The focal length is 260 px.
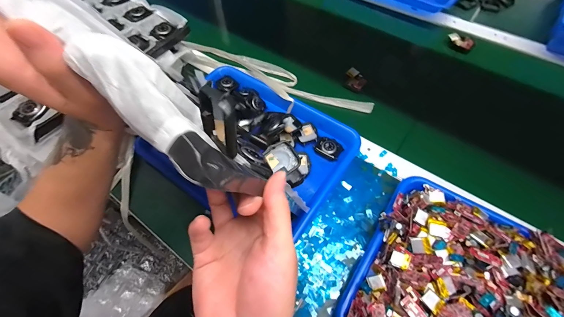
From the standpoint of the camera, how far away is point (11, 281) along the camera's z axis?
0.817ft

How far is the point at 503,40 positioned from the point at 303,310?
684mm

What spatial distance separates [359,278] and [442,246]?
107 mm

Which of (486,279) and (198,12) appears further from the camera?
(198,12)

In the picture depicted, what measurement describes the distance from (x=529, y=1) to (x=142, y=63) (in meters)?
1.005

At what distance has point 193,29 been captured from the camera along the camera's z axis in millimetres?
896

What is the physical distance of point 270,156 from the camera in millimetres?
304

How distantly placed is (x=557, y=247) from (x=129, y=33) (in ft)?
2.300

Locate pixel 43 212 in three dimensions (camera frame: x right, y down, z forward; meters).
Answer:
(-0.239, 0.054, 0.259)

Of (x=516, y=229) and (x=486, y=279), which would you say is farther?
(x=516, y=229)

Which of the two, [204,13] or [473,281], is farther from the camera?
[204,13]

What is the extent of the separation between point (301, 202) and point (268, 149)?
0.099 m

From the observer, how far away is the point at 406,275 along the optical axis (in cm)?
29.3

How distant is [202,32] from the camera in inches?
35.98

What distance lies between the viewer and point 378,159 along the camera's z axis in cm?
44.3

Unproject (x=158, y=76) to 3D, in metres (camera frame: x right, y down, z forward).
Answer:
(-0.072, -0.048, 0.151)

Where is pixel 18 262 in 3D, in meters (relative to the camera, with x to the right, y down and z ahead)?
(-0.263, 0.104, 0.258)

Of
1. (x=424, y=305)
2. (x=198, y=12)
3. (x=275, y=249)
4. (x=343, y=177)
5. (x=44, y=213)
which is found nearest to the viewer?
(x=275, y=249)

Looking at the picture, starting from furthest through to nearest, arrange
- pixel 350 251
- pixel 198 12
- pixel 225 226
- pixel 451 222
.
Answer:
1. pixel 198 12
2. pixel 350 251
3. pixel 451 222
4. pixel 225 226

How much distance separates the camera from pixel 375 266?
1.081ft

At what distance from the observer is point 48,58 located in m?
0.141

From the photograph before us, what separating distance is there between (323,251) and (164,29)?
1.503 feet

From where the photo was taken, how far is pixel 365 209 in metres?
0.403
